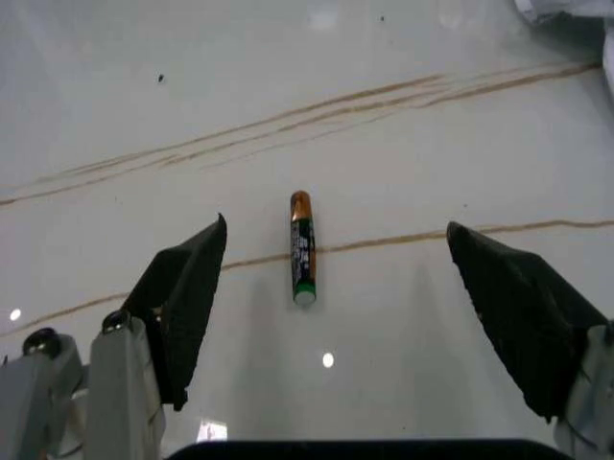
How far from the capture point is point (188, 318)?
9.1 centimetres

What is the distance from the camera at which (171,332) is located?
0.265ft

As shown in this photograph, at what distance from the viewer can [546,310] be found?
8.0cm

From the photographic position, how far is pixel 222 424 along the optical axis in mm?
116

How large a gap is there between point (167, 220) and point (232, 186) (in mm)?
37

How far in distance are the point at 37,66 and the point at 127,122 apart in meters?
0.132

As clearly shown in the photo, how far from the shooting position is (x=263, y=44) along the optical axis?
0.240 metres

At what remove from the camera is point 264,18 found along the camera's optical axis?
26.0 centimetres

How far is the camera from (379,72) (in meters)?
0.206

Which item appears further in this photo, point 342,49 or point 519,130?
point 342,49

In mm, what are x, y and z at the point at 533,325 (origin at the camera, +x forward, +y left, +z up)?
(83, -62, -19)

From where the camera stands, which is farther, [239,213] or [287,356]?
[239,213]

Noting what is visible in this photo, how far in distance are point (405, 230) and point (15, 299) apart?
0.192 meters

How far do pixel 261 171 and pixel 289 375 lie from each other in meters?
0.089

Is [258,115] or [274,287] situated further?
[258,115]

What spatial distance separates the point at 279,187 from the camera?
0.168 meters

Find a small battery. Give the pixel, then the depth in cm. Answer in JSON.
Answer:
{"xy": [301, 248], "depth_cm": 13.7}

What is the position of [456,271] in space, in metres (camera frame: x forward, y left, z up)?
(0.133, -0.065, -0.013)
